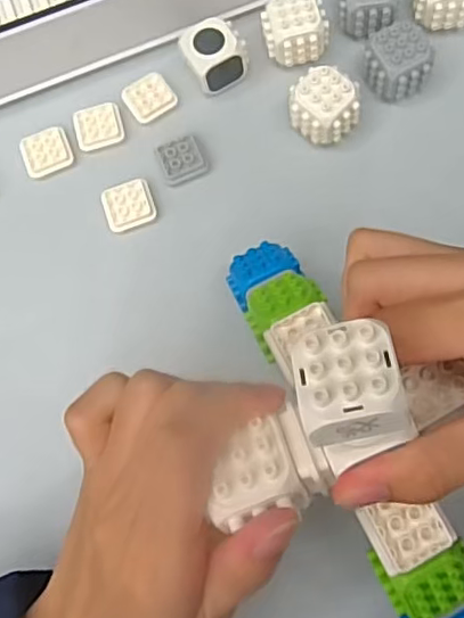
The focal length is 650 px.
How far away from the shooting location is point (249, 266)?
332 millimetres

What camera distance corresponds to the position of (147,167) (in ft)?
1.266

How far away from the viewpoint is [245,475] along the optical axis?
8.26 inches

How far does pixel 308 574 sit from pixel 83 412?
16.3 cm

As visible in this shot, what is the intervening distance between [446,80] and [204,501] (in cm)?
28.9

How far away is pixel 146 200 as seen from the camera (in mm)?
376

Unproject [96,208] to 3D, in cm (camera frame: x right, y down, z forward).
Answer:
(-7.8, -6.0, 38.6)

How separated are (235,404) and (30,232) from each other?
22.4 centimetres

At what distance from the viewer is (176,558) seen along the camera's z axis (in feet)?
0.691

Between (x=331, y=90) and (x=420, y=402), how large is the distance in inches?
7.17

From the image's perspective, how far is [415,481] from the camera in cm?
20.3

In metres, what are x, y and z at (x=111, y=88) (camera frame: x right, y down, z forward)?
(-0.074, -0.138, 0.399)

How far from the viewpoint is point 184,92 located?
393mm

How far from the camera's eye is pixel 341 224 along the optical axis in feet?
1.201

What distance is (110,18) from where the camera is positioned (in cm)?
39.5

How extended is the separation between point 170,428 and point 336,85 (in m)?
0.224

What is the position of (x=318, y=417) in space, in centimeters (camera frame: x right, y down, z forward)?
(2.4, 2.9, 18.1)

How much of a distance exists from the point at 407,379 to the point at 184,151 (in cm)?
19.6
